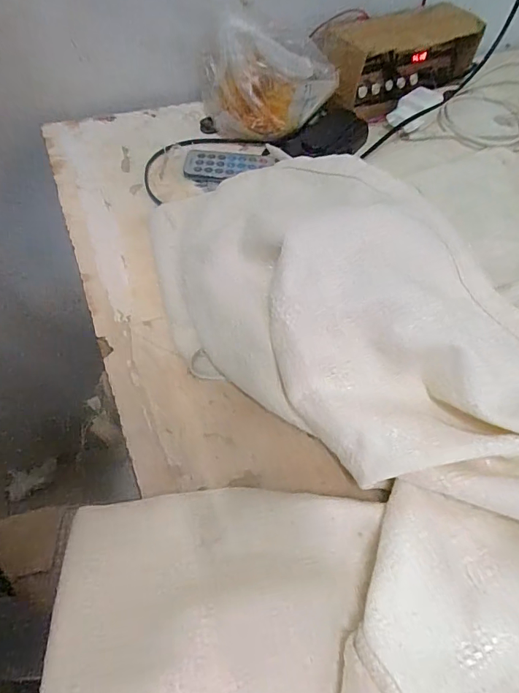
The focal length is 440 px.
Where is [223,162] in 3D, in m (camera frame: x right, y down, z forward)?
(-0.034, -0.172, 0.398)

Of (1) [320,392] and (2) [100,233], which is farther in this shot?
(2) [100,233]

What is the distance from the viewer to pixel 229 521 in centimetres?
23.3

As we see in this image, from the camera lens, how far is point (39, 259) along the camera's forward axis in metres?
0.54

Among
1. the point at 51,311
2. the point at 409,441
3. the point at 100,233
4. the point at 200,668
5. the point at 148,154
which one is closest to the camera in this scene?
the point at 200,668

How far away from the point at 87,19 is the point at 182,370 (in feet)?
0.96

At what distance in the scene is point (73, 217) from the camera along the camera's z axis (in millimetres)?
363

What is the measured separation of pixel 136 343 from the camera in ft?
0.98

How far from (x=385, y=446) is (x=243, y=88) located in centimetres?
34.6

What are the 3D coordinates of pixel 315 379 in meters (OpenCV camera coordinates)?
(0.029, 0.016, 0.237)

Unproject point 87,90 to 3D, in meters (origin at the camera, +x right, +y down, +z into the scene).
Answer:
(-0.177, -0.264, 0.426)

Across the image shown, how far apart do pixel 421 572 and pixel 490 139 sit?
16.78 inches

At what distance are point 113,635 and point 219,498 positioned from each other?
0.247 ft

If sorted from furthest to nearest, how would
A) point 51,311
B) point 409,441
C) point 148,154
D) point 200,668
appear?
point 51,311, point 148,154, point 409,441, point 200,668

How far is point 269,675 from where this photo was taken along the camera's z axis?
0.20 meters

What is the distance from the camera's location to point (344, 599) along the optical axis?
22.0cm

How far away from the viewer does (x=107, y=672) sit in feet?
0.58

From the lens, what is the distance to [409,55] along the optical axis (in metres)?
0.44

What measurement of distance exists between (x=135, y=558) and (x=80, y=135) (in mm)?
381

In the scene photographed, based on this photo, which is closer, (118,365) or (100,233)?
(118,365)

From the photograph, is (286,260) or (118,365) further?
(118,365)

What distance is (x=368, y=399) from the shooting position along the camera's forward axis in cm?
23.4

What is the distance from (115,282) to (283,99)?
24.6 centimetres
